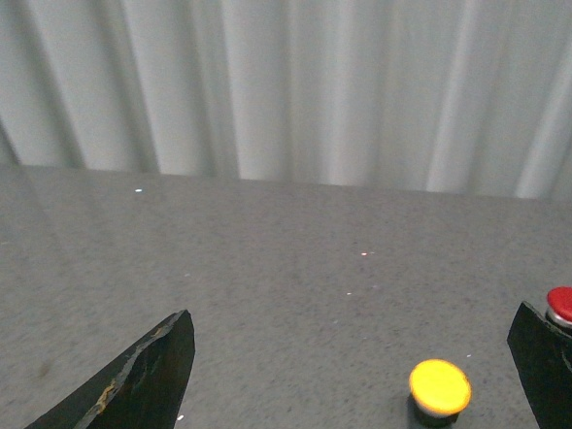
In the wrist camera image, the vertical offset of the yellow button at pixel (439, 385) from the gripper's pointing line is one hundred thirty-six millimetres down.
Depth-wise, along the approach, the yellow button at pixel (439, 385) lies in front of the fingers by eighty-six millimetres.
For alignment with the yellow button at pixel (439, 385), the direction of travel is right.
